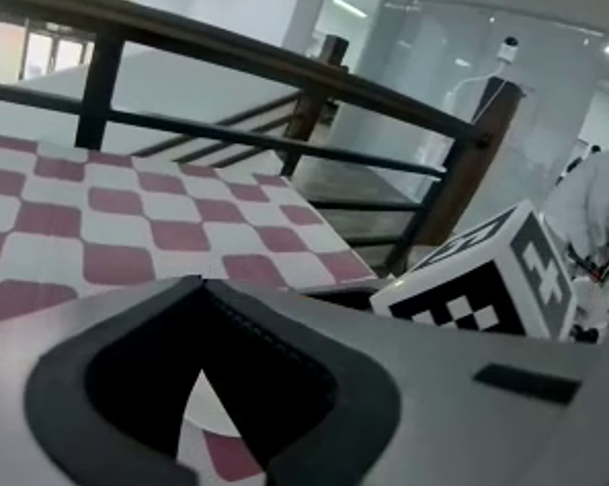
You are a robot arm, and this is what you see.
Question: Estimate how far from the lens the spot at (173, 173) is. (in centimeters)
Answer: 52.8

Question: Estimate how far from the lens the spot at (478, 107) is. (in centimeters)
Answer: 141.2

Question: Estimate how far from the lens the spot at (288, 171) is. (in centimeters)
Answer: 267.1

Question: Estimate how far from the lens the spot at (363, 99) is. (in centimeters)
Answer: 82.2

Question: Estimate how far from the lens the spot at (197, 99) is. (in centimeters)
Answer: 182.6

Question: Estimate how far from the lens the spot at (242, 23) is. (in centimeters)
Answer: 343.8

